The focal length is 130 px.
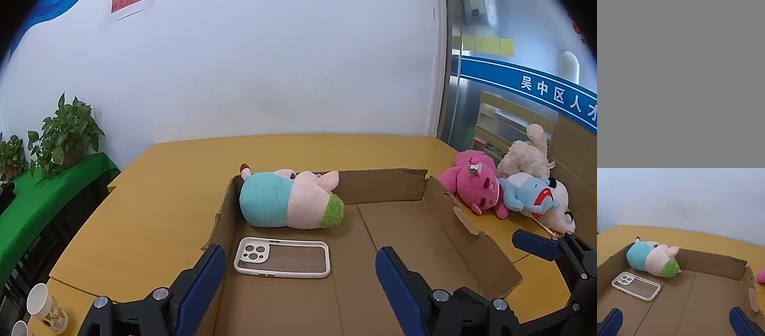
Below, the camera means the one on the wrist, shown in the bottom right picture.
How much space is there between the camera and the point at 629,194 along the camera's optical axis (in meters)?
0.91

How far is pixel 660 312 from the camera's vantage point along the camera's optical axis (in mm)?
288

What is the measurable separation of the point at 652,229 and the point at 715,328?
31.28 inches

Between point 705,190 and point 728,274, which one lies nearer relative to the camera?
point 728,274

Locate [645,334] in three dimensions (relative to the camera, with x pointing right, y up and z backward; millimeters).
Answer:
(-75, -173, -226)

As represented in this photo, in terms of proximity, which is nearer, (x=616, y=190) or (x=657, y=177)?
(x=657, y=177)

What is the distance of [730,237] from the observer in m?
0.89

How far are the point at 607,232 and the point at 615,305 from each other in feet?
2.44

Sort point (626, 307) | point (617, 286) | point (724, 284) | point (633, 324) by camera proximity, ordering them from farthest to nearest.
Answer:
point (724, 284) > point (617, 286) > point (626, 307) > point (633, 324)

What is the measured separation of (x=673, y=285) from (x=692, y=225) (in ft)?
2.04

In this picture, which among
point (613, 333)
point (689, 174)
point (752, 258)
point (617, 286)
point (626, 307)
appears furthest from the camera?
point (689, 174)

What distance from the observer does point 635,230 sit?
897 mm

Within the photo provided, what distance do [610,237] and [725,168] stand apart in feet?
2.88

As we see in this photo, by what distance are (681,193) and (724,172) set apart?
334 millimetres

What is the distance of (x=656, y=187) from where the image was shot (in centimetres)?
85.2

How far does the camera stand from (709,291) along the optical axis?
36.9 centimetres

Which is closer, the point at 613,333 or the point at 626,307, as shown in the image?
the point at 613,333

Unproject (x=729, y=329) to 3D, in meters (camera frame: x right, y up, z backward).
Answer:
(0.119, -0.178, -0.249)

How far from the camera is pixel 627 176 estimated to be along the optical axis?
0.85 meters

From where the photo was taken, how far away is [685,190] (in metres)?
0.82

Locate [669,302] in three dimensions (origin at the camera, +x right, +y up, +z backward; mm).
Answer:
(-28, -132, -321)

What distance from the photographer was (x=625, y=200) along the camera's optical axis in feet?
3.08

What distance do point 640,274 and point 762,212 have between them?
86.4 centimetres
